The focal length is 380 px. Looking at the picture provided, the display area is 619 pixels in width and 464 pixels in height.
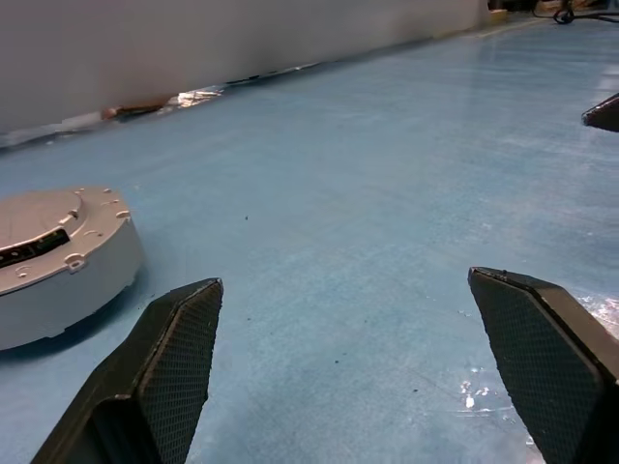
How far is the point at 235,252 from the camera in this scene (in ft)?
0.754

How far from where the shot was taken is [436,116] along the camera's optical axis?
0.398 meters

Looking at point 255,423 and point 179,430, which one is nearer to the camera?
point 179,430

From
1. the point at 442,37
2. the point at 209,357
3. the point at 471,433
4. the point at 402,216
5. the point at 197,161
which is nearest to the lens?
the point at 209,357

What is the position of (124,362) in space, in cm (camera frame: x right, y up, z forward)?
(-3.2, -2.2, 6.4)

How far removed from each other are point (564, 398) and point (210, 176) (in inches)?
11.72

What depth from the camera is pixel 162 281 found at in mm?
211

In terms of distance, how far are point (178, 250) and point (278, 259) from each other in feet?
0.211

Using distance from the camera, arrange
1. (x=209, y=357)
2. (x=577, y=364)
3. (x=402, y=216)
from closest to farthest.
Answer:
1. (x=577, y=364)
2. (x=209, y=357)
3. (x=402, y=216)

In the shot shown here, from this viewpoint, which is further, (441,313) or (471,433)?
(441,313)

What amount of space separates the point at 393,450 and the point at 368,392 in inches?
0.91

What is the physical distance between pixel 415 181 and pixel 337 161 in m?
0.072

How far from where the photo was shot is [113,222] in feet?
0.611

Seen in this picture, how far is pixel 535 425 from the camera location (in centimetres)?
7.6

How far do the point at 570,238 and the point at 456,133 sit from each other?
0.564 ft

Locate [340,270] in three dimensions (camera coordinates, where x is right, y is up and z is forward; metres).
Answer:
(0.017, -0.020, 0.211)

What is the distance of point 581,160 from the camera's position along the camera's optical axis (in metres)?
0.288

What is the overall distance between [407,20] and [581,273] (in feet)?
2.627

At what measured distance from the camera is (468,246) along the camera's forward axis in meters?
0.219

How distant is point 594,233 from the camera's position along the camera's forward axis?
8.50 inches

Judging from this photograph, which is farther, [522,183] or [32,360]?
[522,183]

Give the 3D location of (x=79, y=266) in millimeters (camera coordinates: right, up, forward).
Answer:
(-99, -14, 163)

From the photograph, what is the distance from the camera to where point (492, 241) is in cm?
22.2
